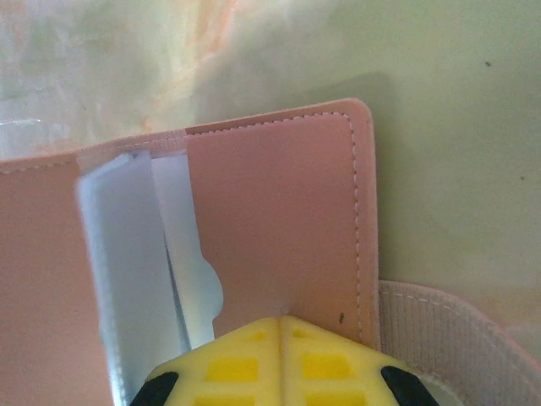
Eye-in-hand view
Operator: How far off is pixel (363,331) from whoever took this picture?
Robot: 7.9 centimeters
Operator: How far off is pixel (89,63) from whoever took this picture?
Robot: 13.6 centimeters
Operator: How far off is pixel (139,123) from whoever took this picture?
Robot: 12.3 centimeters
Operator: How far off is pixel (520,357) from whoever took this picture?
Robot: 6.3 centimeters
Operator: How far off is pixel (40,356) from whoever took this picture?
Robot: 9.4 centimeters
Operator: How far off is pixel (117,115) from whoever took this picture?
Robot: 13.1 centimeters
